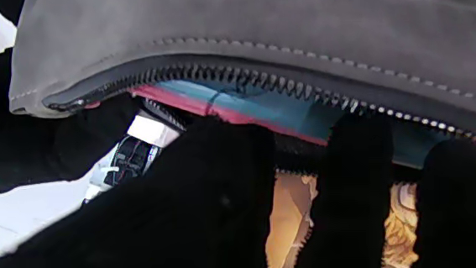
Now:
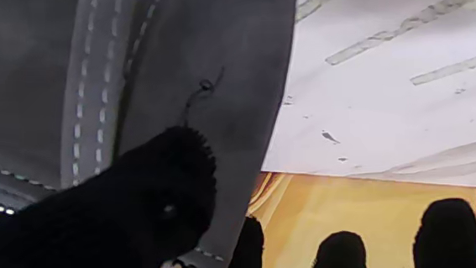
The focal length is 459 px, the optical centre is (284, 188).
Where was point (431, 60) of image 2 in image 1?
out of view
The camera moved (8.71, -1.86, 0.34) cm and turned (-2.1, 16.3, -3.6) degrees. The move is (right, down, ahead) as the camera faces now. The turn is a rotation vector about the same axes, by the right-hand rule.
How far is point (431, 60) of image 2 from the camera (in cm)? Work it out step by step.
In image 1: out of view, so can't triangulate
Estimated depth: about 27.4 cm
